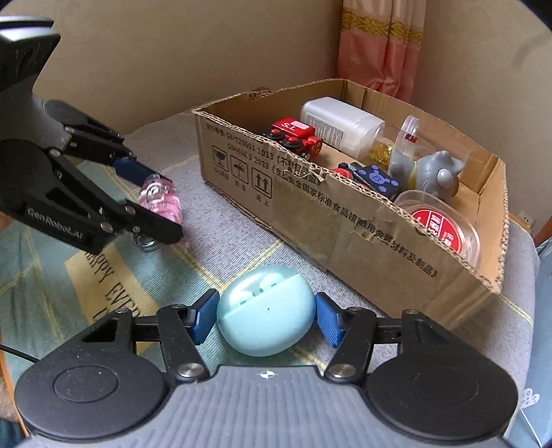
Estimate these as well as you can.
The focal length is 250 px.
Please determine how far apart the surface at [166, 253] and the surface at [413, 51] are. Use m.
About 0.79 m, straight-line.
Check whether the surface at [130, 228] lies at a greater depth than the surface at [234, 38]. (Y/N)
N.
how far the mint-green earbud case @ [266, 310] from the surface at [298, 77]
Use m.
0.67 m or so.
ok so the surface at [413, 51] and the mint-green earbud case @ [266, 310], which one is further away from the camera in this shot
The surface at [413, 51] is the more distant one.
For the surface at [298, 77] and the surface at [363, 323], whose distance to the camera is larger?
I think the surface at [298, 77].
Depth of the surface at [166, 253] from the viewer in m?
That's 0.19 m.
